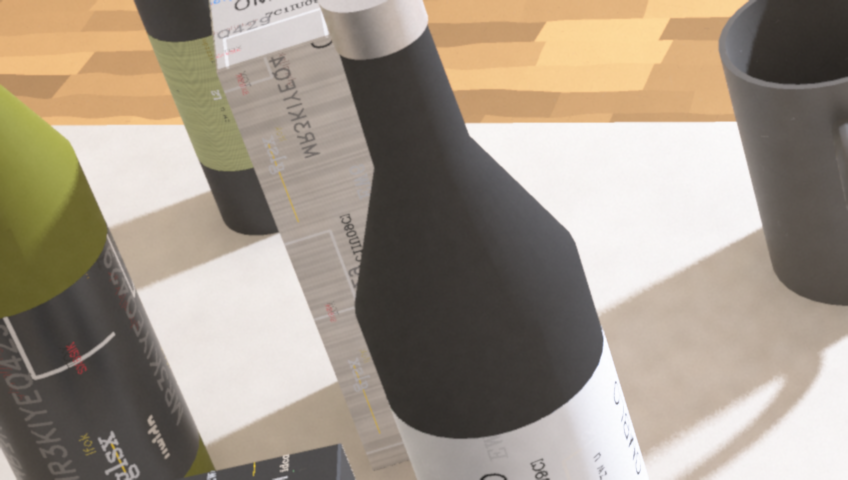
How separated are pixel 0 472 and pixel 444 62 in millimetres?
1482

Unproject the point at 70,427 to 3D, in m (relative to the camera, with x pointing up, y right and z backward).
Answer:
(-0.073, -0.139, -0.953)

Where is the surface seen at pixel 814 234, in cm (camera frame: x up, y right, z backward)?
(0.2, 16.2, -100.8)

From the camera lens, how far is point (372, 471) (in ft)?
3.367

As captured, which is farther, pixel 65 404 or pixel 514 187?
pixel 65 404

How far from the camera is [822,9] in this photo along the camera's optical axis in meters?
1.035

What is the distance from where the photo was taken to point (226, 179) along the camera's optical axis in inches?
46.32

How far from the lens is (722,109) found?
2.324m

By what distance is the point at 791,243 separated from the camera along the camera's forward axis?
1.021 metres

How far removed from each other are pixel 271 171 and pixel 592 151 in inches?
10.75

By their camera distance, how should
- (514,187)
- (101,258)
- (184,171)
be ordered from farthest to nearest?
(184,171) > (101,258) > (514,187)

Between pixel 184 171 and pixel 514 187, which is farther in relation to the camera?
pixel 184 171

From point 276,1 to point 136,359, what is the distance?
0.498 feet

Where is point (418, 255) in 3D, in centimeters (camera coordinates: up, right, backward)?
(-0.5, -0.2, -76.1)

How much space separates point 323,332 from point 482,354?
22.3 cm

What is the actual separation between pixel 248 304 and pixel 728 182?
0.232 m

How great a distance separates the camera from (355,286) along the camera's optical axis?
0.971 meters

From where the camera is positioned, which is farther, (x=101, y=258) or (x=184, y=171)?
(x=184, y=171)

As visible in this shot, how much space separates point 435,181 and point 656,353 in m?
0.304

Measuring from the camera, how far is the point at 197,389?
1.107 meters

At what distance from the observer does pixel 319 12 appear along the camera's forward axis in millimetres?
923

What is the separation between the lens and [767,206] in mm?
1021

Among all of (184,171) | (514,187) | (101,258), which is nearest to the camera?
(514,187)
